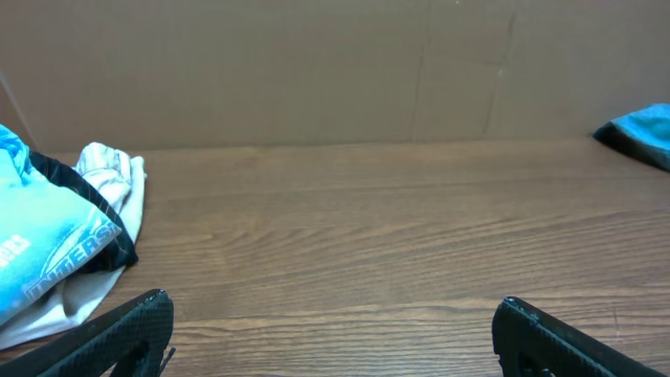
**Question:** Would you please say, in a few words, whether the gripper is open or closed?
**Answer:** It is open

**Question:** What's the spatial distance between the brown cardboard wall seen at (313, 72) and the surface at (348, 160)?
**Answer:** 0.154 m

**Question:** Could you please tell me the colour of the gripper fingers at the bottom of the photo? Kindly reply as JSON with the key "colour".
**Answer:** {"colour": "black"}

**Question:** how far away is the surface at (348, 160) from the camera in this shot
**Answer:** 0.559 m

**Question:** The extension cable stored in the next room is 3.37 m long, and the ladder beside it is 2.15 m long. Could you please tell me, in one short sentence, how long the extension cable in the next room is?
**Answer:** The extension cable is 3.37 m long.

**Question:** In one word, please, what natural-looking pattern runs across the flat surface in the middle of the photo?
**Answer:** Woodgrain

**Question:** Distance of the brown cardboard wall seen at (313, 72) from camera < 1.2 m? Reply YES or NO.
**Answer:** YES

